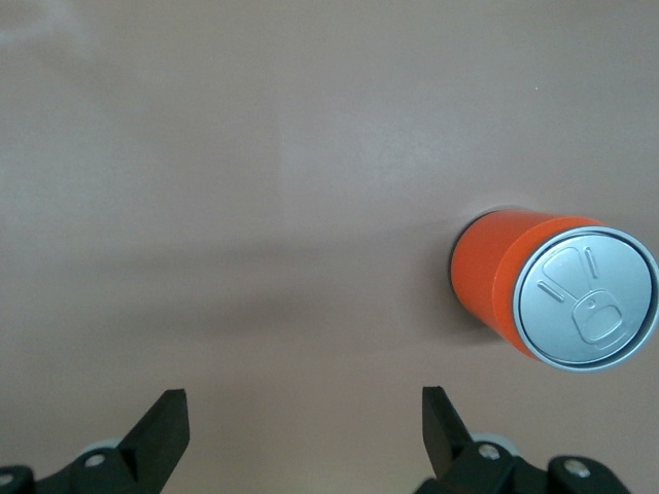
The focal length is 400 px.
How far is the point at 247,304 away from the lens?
2.078 ft

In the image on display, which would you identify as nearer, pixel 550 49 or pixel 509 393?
pixel 550 49

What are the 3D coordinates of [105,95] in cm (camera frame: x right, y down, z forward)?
(-33.5, -22.7, 58.4)

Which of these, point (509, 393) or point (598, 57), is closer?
point (598, 57)

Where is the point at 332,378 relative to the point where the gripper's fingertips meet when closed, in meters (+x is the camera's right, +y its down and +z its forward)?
(0.011, 0.153, 0.489)

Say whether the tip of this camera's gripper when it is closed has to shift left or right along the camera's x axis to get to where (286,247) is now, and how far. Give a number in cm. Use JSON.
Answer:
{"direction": "left", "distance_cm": 5.9}

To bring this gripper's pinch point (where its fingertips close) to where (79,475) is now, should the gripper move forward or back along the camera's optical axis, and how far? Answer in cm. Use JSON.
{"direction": "back", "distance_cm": 6.6}

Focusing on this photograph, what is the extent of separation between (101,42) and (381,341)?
61.5cm

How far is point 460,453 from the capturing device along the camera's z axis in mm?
111

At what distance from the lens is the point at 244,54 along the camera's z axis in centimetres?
57.5

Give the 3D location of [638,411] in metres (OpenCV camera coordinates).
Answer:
(0.515, 0.273, 0.663)

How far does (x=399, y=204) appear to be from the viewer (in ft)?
1.997

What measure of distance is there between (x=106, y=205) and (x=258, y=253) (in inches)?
9.64

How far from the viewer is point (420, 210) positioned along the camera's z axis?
0.610m

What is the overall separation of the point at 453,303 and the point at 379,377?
0.560 feet

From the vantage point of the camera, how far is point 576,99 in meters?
0.585

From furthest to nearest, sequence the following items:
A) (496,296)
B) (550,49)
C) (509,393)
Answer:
(509,393) → (550,49) → (496,296)

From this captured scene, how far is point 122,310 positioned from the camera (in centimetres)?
63.3

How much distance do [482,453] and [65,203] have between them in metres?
0.687

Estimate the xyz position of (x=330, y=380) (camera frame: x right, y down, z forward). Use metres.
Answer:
(-0.003, 0.216, 0.654)

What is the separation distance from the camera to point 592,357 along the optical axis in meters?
0.446

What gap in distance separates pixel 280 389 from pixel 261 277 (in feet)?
0.628

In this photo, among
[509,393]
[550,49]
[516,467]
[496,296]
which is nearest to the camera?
[516,467]

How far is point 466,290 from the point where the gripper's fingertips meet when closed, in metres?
0.442

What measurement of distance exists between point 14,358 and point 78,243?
0.748 feet

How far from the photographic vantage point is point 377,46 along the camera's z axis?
0.574 m
